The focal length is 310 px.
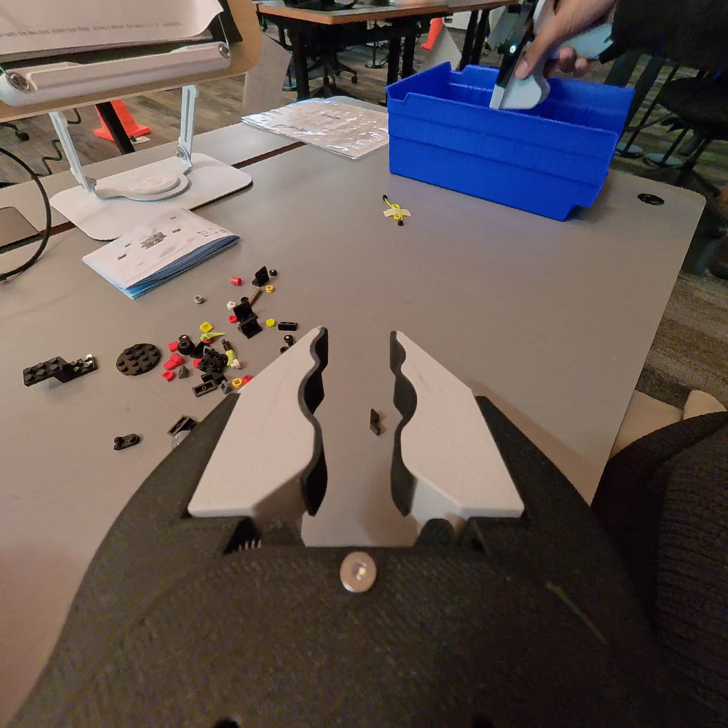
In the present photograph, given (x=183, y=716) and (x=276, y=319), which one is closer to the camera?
(x=183, y=716)

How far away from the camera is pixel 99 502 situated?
0.622 feet

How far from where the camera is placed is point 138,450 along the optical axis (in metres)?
0.21

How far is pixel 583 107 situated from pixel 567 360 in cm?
44.5

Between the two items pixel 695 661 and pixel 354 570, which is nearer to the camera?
pixel 354 570

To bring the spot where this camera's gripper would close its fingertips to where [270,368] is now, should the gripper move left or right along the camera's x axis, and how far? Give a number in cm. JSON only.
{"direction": "left", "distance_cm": 3.3}

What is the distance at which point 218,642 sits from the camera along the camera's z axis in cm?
4.3

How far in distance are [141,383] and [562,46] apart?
58.8 cm

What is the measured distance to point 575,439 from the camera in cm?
22.1

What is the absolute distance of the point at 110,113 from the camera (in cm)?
141.7

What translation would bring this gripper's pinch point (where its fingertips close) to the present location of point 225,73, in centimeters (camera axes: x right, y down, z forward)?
(-15.9, -31.8, 19.7)

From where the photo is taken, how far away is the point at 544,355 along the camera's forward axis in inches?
10.55

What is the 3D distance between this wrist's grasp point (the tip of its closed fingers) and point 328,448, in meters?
0.10

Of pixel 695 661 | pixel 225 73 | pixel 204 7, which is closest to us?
pixel 695 661

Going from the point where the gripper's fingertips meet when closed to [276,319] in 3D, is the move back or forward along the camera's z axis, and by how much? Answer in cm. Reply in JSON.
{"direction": "forward", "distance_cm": 13.5}

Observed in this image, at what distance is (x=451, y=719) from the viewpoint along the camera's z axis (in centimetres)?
3.7

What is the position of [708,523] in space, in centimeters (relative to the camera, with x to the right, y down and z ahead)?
(17.8, 8.2, 15.7)

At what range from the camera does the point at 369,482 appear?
20.0 centimetres

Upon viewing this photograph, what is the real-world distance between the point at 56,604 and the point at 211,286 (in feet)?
0.84

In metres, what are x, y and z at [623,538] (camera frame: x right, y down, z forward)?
(0.154, 0.104, 0.181)

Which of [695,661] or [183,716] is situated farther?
[695,661]

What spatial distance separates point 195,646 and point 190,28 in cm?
48.8

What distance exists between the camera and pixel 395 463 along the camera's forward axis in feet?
0.28

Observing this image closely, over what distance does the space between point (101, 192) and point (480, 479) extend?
1.843 ft

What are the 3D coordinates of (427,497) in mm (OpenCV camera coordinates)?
(14, 30, 69)

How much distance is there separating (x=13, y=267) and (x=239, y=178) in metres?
0.28

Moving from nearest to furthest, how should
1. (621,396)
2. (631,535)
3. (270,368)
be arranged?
(270,368) < (631,535) < (621,396)
